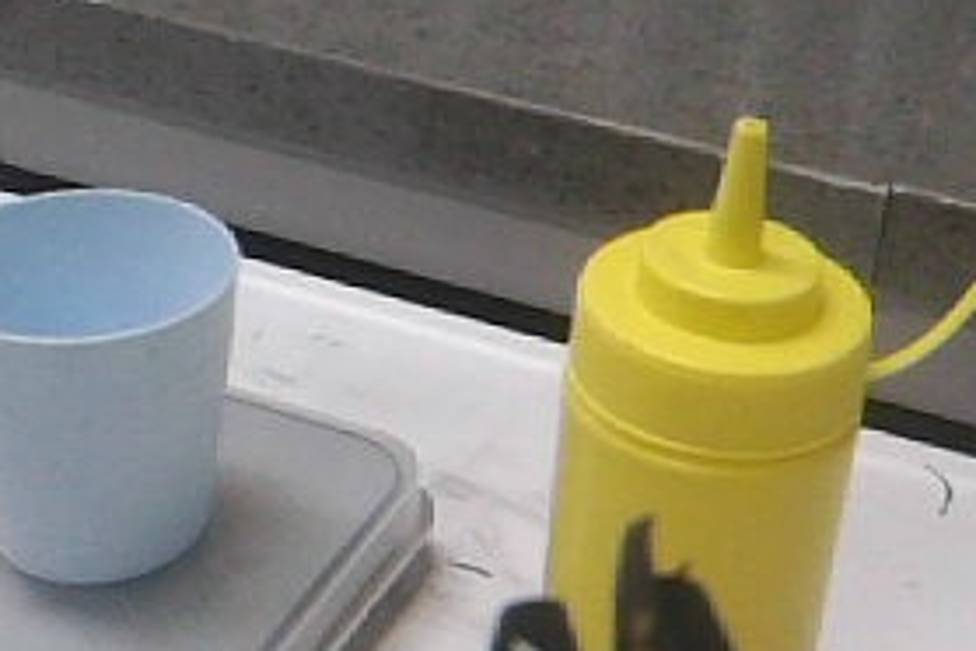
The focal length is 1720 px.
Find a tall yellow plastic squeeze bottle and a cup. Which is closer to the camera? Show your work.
Tall yellow plastic squeeze bottle: pixel (715, 365), depth ≈ 34.3 cm
Cup: pixel (78, 302), depth ≈ 45.1 cm
Depths: 34.3 < 45.1
Closer to the camera: tall yellow plastic squeeze bottle
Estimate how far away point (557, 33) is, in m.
0.656
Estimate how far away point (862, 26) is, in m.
0.689
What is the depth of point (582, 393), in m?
0.357
